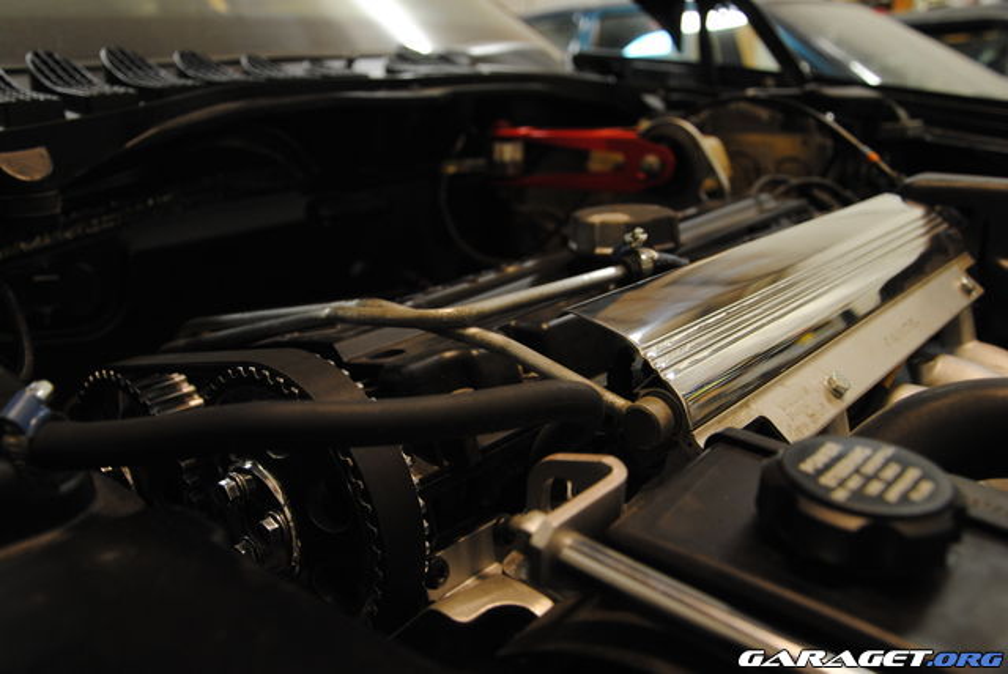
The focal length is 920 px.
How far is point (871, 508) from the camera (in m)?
0.30
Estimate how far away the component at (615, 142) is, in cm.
92.5
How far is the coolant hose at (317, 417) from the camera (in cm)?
35.2
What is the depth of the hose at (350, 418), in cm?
35.2
